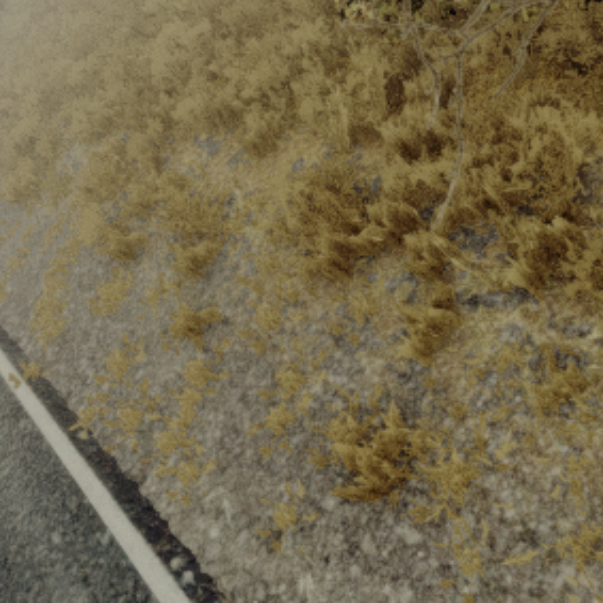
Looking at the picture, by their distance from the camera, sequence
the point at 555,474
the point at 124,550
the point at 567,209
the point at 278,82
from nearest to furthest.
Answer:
1. the point at 555,474
2. the point at 567,209
3. the point at 124,550
4. the point at 278,82

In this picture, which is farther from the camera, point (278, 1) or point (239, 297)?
point (278, 1)

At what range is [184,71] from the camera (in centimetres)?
855

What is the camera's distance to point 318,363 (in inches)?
198

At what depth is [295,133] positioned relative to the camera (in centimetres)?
660

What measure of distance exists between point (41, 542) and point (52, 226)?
4.63 metres

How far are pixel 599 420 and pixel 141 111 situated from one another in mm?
6649

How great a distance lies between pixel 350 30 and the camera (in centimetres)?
649

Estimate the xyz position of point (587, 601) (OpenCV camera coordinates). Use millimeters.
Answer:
(1243, 1331, 3427)

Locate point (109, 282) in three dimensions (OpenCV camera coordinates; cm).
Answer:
(-219, -23, 748)

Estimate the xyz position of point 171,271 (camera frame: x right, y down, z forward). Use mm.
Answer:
(-1344, -314, 6783)

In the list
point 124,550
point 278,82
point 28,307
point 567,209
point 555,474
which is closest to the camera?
point 555,474

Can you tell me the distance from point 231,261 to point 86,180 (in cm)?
317

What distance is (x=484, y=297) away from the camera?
445cm

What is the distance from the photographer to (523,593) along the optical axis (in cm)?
359

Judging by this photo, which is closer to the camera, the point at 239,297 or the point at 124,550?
the point at 124,550

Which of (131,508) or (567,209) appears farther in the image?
(131,508)

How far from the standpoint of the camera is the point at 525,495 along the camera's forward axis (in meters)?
3.72

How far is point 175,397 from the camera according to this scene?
5797 millimetres

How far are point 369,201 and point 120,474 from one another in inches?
121

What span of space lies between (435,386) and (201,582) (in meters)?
2.03

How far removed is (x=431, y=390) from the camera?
436 centimetres

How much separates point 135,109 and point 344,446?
591 centimetres
